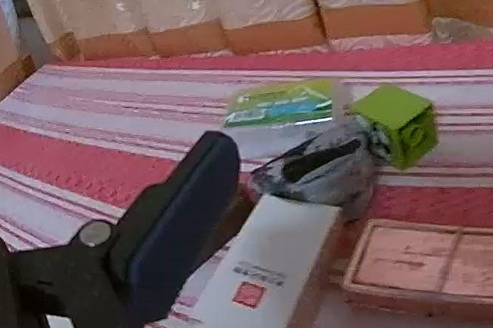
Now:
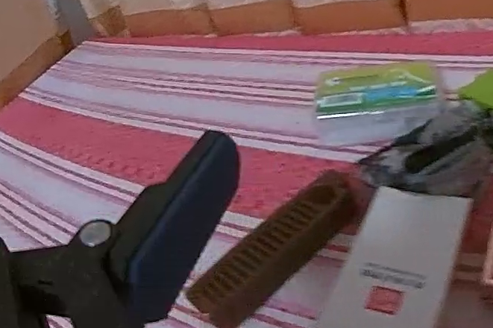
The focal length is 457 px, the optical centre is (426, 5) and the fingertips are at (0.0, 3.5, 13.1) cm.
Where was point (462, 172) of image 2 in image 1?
[339, 182]
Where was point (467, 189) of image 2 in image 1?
[344, 199]
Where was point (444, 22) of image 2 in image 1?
[362, 39]
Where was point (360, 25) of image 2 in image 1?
[284, 45]
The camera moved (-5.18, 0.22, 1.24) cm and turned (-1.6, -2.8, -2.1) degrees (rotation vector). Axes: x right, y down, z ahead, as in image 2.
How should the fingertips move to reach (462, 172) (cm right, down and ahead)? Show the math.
Same point in image 1: (339, 182)
Lens distortion: too large to triangulate
Depth ≈ 19.8 cm
Right of the camera ≈ 1.7 cm
Down from the camera ≈ 7.6 cm
From the fingertips = (right, down, depth) − fingertips = (1.7, 7.6, 19.8) − (0.0, 3.5, 13.1) = (1.7, 4.1, 6.7) cm
Between the fingers? no
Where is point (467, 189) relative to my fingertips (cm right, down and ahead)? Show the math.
Same point in image 1: (344, 199)
Lens distortion: too large to triangulate
Depth ≈ 19.8 cm
Right of the camera ≈ 1.9 cm
Down from the camera ≈ 8.5 cm
From the fingertips = (right, down, depth) − fingertips = (1.9, 8.5, 19.8) − (0.0, 3.5, 13.1) = (1.9, 5.0, 6.7) cm
Between the fingers? no
